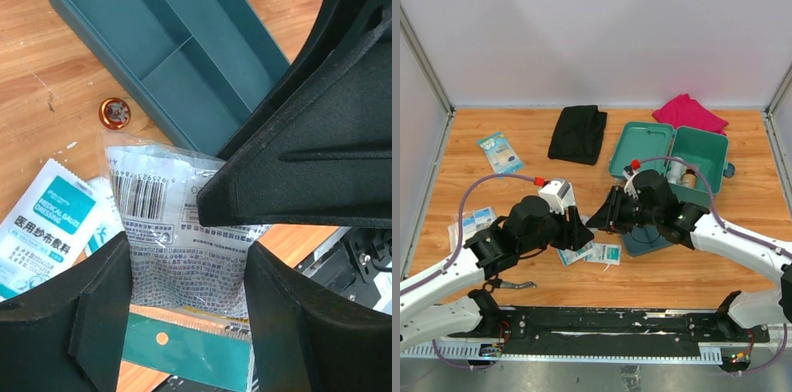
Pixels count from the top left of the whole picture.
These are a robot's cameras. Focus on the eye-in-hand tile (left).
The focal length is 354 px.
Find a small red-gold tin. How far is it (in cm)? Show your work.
Position in the image: (113, 113)
Endpoints: (114, 97), (114, 129)
Span in pixels = 129 - 97 = 32 px
Physical span ≈ 2.7 cm
Distance = focal length * physical span / span in pixels = 354 * 2.7 / 32 = 29.9 cm
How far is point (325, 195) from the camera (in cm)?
12.0
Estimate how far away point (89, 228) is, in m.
0.28
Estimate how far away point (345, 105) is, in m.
0.11
